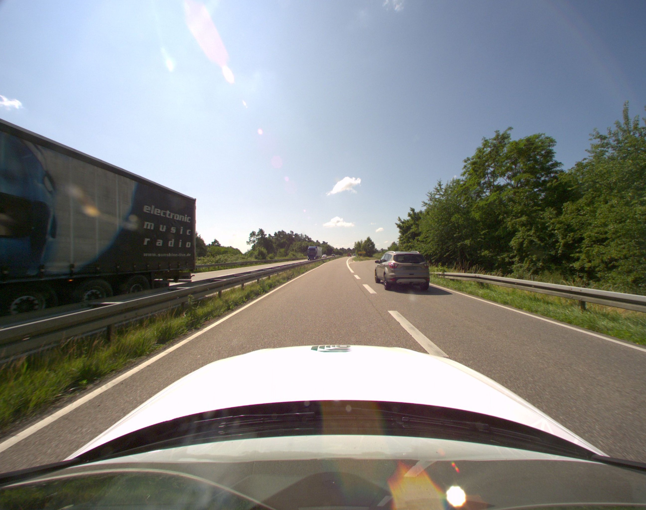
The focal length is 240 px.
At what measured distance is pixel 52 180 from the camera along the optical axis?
507 centimetres

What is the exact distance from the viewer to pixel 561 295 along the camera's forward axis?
613 centimetres

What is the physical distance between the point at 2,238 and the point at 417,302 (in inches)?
377

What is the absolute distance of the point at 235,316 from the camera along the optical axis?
615 centimetres

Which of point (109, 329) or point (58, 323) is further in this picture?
point (109, 329)

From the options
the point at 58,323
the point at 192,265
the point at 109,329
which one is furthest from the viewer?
the point at 192,265

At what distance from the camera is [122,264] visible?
6.74m

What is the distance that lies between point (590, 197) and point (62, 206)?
86.9 ft

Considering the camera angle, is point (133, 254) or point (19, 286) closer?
point (19, 286)

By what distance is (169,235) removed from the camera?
8615 millimetres

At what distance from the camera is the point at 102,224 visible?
6196mm

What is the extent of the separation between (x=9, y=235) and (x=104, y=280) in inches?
85.3

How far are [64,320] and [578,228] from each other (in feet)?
75.2

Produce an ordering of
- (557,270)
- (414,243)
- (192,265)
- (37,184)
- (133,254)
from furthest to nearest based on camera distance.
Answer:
(414,243) → (557,270) → (192,265) → (133,254) → (37,184)

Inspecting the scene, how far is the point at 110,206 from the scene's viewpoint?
641 cm

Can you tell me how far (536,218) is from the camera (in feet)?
56.2

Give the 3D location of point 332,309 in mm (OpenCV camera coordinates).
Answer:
(136, 1573, 6911)

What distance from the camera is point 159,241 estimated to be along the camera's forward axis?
815 cm

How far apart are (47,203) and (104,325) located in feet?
11.2

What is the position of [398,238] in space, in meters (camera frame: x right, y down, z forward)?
(9.81, -2.01, 33.50)

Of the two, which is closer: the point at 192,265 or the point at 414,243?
the point at 192,265

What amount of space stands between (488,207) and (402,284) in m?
15.5

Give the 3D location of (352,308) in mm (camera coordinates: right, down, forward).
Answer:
(727, 1551, 6955)
